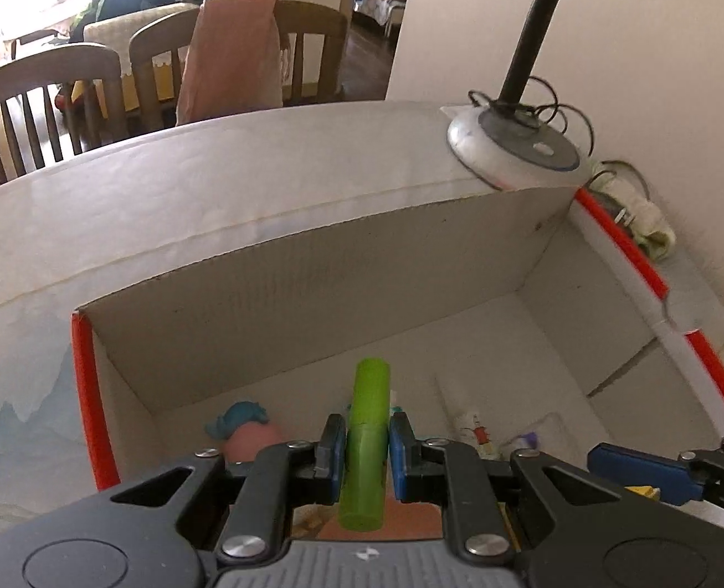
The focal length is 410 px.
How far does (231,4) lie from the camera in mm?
625

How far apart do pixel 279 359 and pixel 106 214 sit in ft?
0.70

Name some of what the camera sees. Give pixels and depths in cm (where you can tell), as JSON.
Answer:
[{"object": "green tube", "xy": [366, 443], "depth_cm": 13.4}, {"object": "pink toy", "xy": [249, 441]}, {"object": "box", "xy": [316, 288], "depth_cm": 19.2}]

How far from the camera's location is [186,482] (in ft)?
0.26

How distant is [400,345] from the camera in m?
0.26

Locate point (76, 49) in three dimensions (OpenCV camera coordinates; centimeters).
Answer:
(-50.7, -45.1, 51.4)

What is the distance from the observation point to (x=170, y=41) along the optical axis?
62.6 cm

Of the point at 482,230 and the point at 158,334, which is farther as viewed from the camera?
the point at 482,230

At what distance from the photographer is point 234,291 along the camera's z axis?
167 millimetres

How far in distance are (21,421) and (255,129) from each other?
0.34 meters

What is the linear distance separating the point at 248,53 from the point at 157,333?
0.75 m

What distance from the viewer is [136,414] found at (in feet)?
0.54

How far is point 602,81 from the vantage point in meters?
0.48

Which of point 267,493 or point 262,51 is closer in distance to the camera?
point 267,493

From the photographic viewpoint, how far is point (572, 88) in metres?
0.53

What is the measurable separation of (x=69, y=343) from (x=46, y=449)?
7.4 cm

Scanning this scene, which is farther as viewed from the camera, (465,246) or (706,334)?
(706,334)

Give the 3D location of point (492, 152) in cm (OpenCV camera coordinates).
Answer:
(12.8, -14.3, 38.5)
